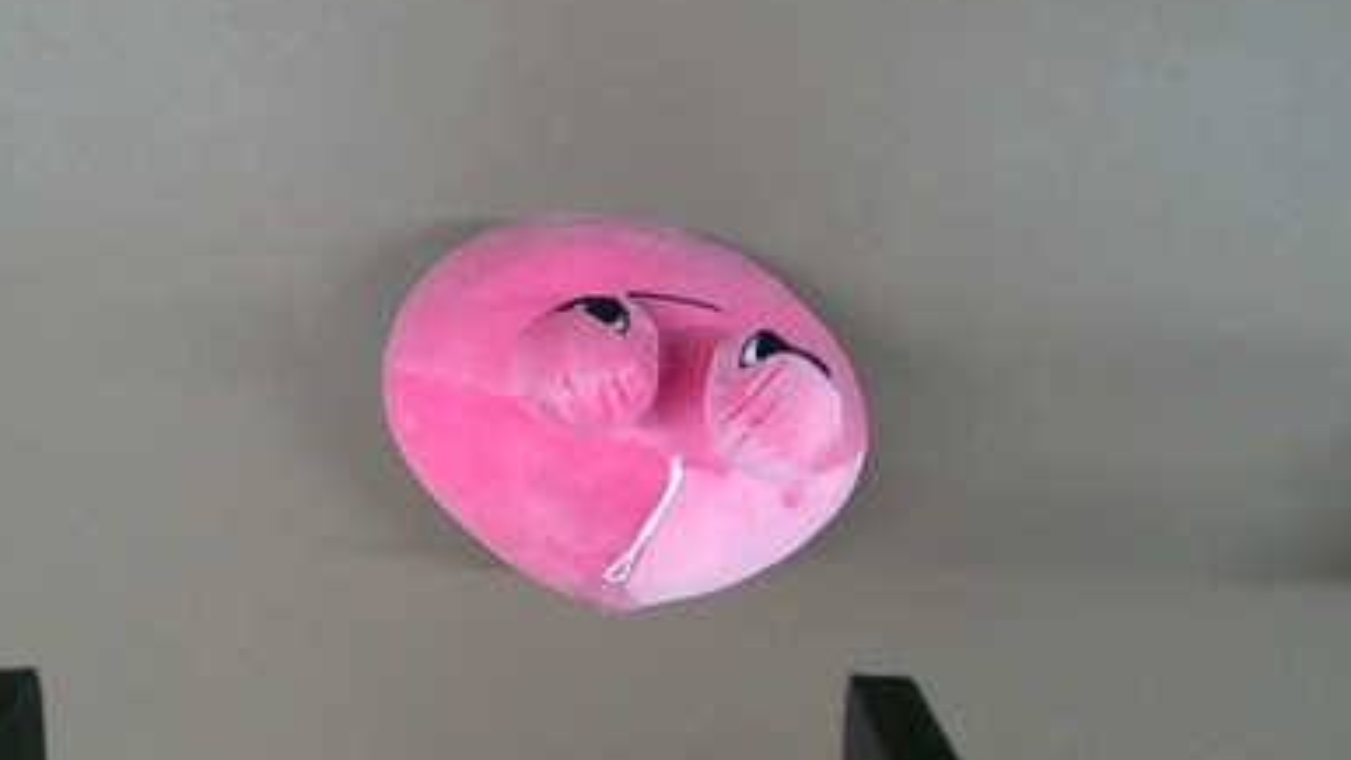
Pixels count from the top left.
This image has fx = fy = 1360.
- check: width of the pink toy located at (624, 404) < 41 cm? Yes or no?
- Yes.
